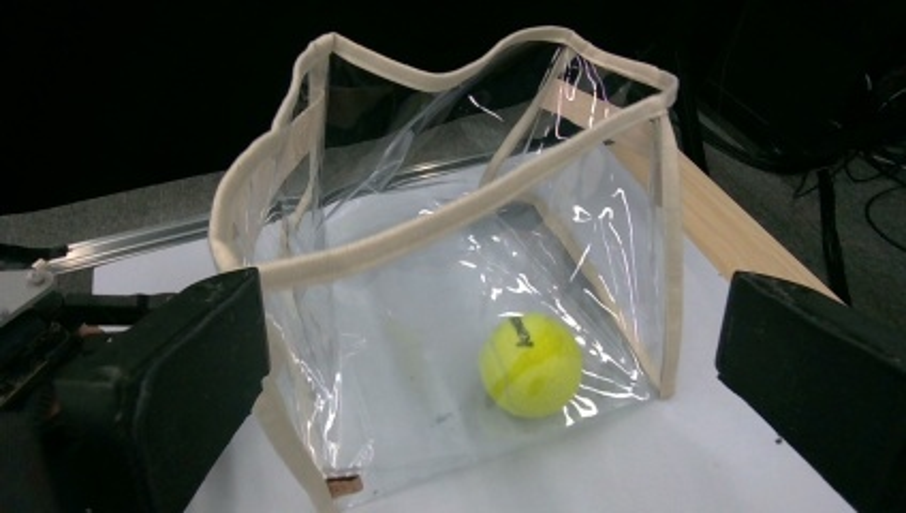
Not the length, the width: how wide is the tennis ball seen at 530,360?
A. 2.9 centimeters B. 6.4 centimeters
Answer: B.
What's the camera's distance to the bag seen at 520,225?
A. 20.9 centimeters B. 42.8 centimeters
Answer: B.
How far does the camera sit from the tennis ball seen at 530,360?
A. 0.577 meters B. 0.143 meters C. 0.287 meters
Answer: C.
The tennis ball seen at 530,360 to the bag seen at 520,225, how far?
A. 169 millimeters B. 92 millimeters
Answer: A.
